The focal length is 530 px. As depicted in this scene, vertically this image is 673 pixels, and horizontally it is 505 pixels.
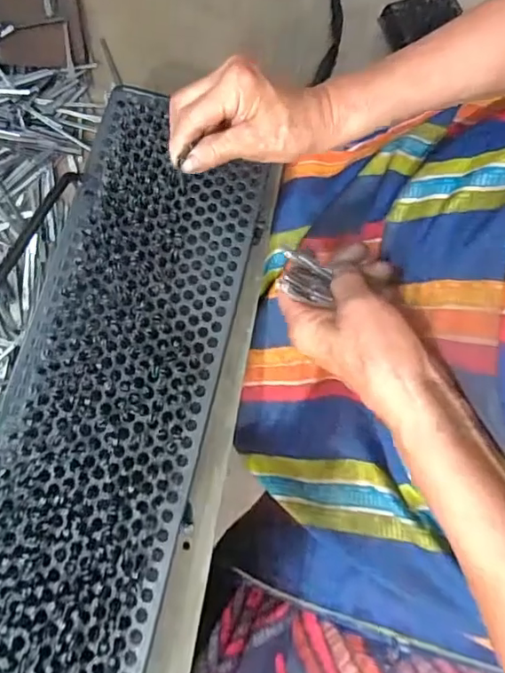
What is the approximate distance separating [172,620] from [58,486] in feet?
0.475

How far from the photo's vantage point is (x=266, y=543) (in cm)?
54.1

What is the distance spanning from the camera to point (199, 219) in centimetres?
40.5

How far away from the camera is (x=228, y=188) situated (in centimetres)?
40.8

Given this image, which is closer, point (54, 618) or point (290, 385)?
point (54, 618)

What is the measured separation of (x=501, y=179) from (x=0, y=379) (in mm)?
397

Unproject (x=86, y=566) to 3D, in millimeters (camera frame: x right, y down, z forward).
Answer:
(-114, 140, 385)

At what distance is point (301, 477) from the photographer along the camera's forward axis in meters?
0.508

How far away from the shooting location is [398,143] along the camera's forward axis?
44.3cm

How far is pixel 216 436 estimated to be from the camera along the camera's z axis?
0.471m

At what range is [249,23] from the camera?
0.497 m

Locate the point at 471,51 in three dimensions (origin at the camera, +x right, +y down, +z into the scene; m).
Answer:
(0.140, -0.189, 0.329)

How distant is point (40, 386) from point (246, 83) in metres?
0.256

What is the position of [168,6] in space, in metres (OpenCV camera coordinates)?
(-0.090, -0.352, 0.487)

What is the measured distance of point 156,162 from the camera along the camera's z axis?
399 millimetres

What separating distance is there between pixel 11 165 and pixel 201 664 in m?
0.453

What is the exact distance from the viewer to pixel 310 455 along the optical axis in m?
0.512

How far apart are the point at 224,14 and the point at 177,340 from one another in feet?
1.149

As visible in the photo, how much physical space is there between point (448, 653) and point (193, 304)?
0.932 ft
